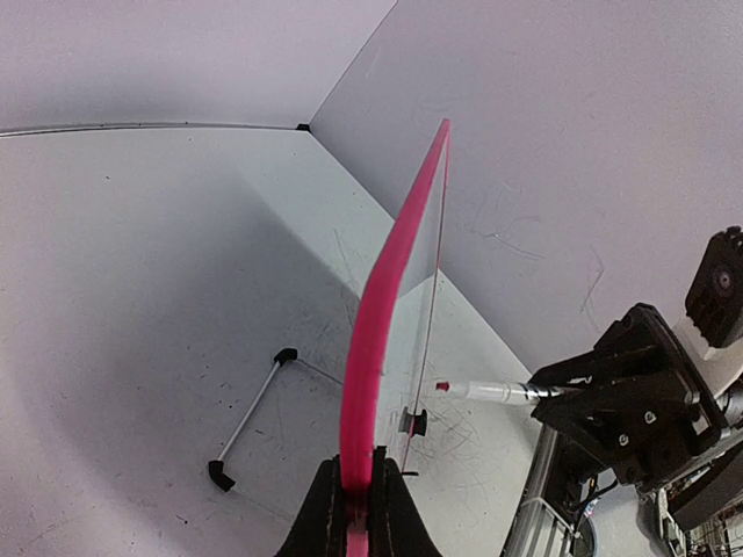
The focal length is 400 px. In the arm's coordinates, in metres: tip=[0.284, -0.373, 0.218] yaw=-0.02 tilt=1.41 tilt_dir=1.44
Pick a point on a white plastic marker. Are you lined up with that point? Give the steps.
White plastic marker: pixel (506, 393)
Where the gripper would land if lowered vertically: below the picture
Gap right in the picture ≈ 0.077 m
Gap up in the picture ≈ 0.054 m
Picture right, in the arm's axes = (cos(yaw), sin(yaw)) = (cos(-0.02), sin(-0.02)) = (1.000, -0.020)
Picture up, in the arm's axes = (-sin(yaw), cos(yaw)) = (0.020, 1.000)
Move = gap right * picture right + gap up * picture up = 0.077 * (1.000, -0.020) + 0.054 * (0.020, 1.000) = (0.078, 0.052) m
Target = tip + move = (0.284, -0.373) + (0.078, 0.052) = (0.362, -0.321) m
Length of the move = sqrt(0.078^2 + 0.052^2) = 0.094 m
Lined up (within 0.02 m)? 0.094 >= 0.02, so no
